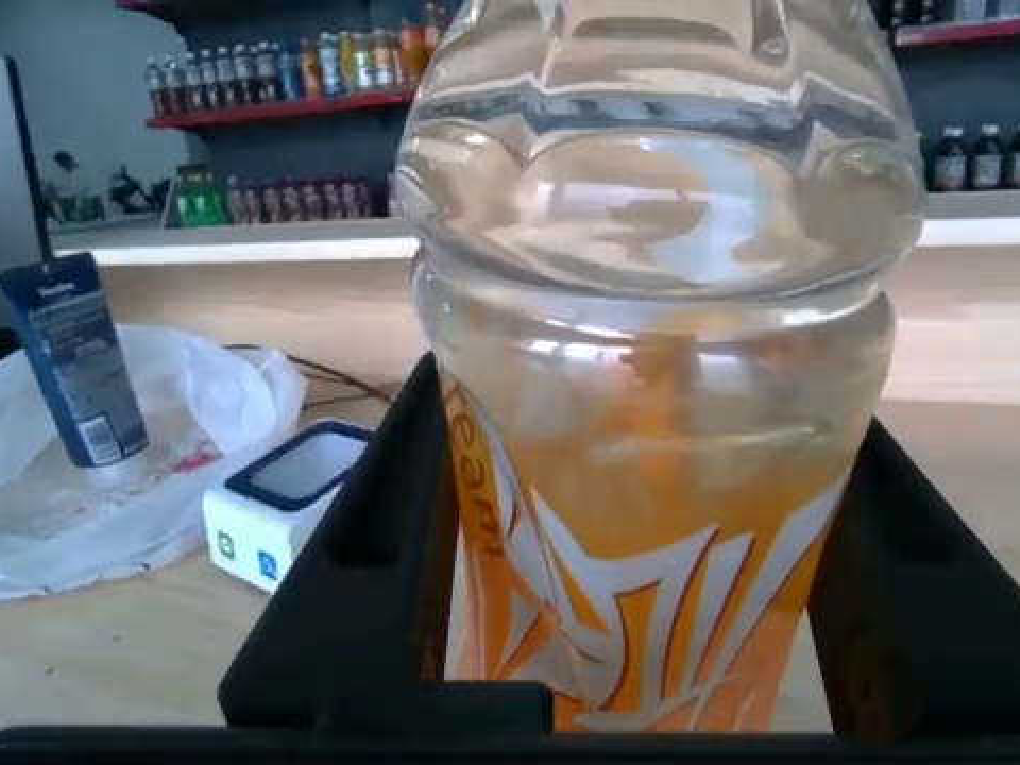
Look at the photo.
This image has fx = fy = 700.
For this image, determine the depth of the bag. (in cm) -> 52.4
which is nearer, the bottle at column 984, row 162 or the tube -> tube
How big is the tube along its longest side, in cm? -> 18.4
